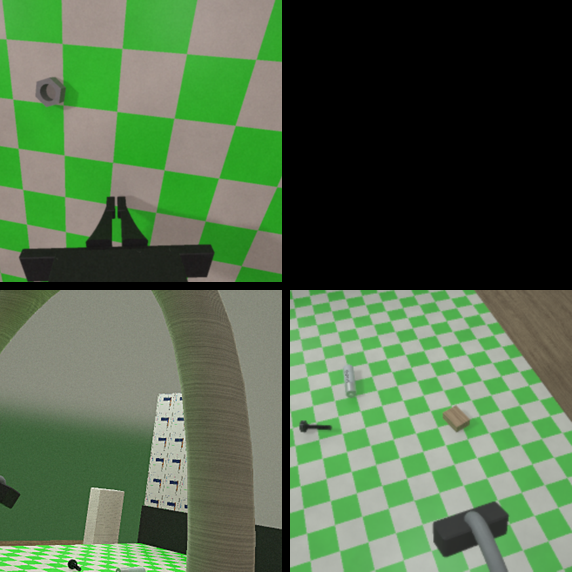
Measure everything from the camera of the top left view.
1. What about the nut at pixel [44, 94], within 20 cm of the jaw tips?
Yep.
